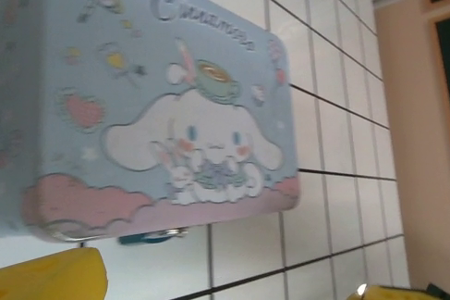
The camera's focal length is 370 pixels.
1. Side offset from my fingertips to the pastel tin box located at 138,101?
6.6cm to the left
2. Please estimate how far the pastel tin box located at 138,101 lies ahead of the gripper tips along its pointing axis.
roughly 8.5cm
